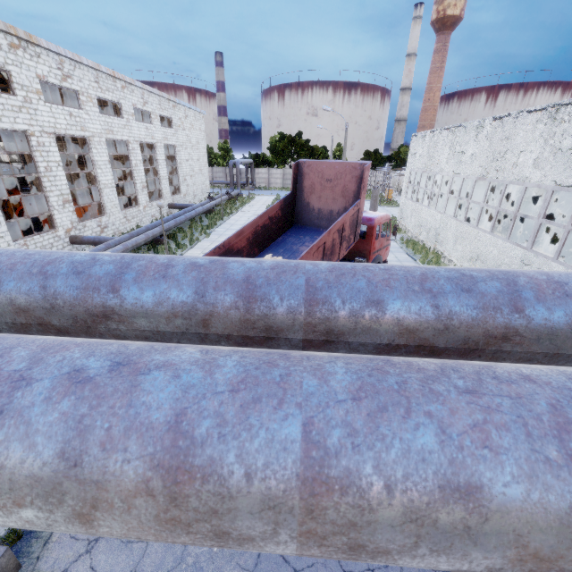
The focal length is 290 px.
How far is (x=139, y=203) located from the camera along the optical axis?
25.0 metres

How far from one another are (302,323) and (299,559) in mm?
5268

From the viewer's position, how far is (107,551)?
185 inches

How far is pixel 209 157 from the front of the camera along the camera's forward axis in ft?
199

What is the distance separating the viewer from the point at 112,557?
465cm

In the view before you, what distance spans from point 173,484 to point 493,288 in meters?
1.72

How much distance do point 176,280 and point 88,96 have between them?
2425 cm

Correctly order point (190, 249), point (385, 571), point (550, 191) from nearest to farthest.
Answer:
point (385, 571)
point (550, 191)
point (190, 249)

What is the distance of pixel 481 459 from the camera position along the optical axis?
691 mm

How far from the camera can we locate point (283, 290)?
5.22 feet

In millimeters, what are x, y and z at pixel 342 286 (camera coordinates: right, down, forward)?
(315, 2, 1586)

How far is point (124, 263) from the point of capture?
5.64ft

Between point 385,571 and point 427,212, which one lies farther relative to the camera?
point 427,212

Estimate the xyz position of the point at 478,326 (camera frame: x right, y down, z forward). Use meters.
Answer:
(1.02, 0.22, 1.52)

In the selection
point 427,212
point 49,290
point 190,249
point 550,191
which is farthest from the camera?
point 427,212

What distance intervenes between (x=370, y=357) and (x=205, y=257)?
1235 millimetres

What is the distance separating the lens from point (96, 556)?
4652mm

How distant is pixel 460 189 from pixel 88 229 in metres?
23.7

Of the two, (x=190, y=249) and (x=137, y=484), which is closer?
(x=137, y=484)

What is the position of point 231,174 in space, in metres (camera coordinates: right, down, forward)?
(-8.13, -16.46, 42.31)

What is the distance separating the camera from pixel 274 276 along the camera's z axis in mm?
1635

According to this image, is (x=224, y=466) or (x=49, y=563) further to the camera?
(x=49, y=563)

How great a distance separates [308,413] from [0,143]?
5926 cm
